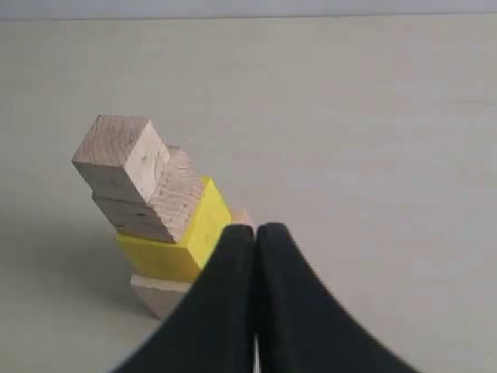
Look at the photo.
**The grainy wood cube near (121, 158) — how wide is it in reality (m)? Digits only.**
0.05

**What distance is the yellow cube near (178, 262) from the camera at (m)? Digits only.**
0.40

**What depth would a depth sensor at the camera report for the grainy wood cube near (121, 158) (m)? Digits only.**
0.33

